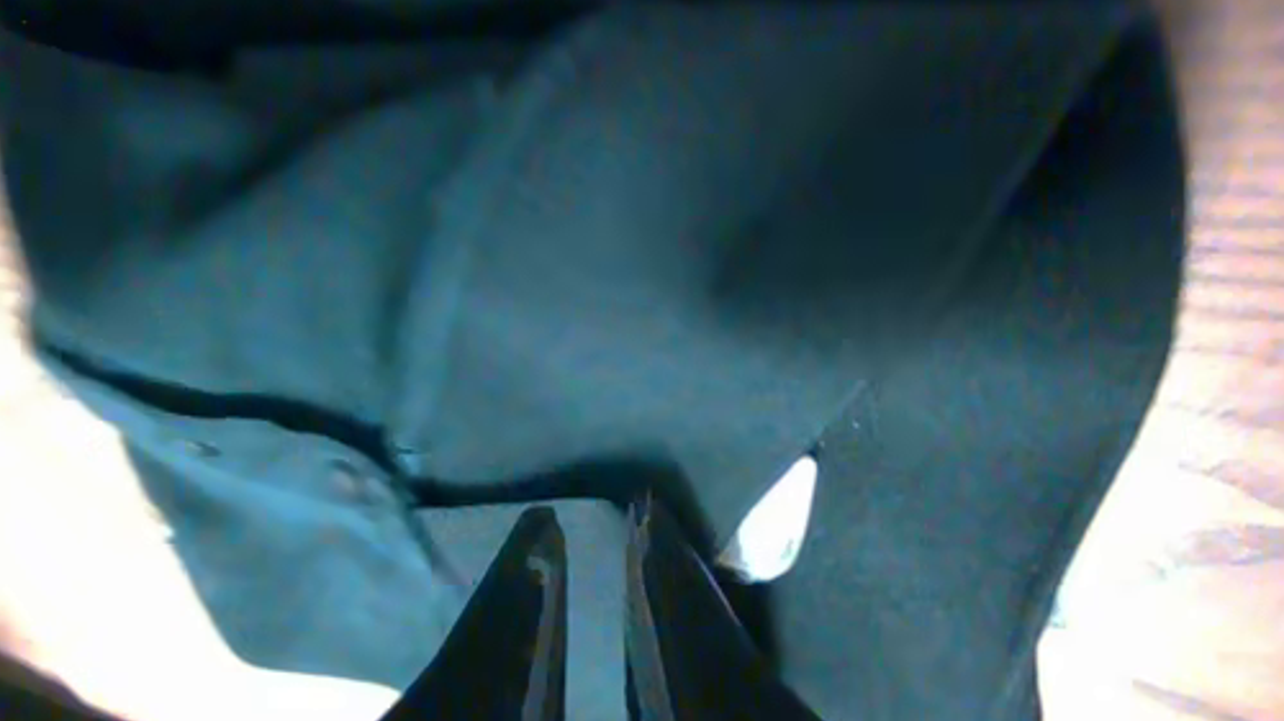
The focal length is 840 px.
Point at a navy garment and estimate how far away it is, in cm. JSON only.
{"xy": [604, 188], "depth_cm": 12.5}
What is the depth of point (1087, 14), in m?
0.11
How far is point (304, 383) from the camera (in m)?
0.15
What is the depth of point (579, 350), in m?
0.13
